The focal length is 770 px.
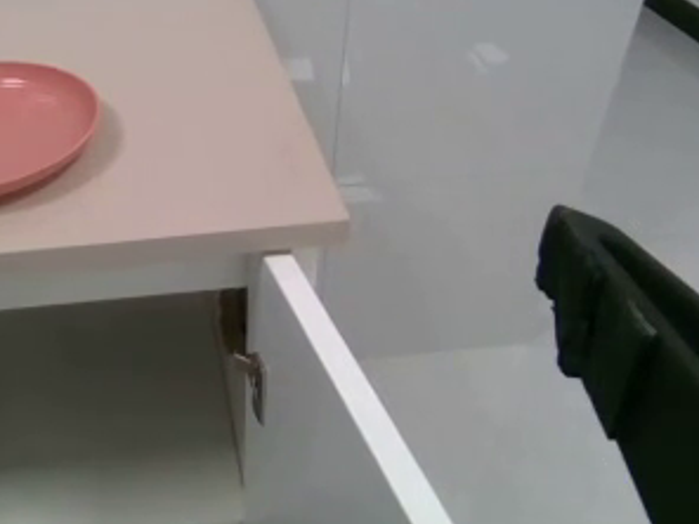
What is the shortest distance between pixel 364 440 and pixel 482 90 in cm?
90.1

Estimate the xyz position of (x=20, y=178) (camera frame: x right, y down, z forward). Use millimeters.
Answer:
(-194, -49, 430)

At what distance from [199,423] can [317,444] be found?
0.353 m

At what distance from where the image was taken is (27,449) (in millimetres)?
706

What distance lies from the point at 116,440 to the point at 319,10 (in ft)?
1.989

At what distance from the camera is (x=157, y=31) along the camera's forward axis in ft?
2.069

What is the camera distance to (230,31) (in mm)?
635

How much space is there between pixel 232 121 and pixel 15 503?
0.414 metres

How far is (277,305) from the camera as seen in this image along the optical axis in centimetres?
44.3

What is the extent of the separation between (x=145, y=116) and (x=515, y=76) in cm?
77.8

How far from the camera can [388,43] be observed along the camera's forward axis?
3.543ft

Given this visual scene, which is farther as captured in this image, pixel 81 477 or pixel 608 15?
pixel 608 15

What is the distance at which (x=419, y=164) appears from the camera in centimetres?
125.2

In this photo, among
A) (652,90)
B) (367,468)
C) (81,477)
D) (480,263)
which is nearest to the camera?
(367,468)

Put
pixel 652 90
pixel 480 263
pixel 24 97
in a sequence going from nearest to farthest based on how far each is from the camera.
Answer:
pixel 24 97 → pixel 480 263 → pixel 652 90

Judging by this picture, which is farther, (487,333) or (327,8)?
(487,333)

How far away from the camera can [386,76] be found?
1.118 m

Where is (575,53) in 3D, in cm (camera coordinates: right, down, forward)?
(31.4, -29.9, 117.6)

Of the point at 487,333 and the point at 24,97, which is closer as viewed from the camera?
the point at 24,97

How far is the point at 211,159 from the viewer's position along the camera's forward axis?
0.485 metres

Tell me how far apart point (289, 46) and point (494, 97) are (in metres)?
0.335

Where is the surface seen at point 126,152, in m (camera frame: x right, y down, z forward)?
(-0.145, -0.071, 0.484)

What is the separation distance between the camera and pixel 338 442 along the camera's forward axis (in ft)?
1.300
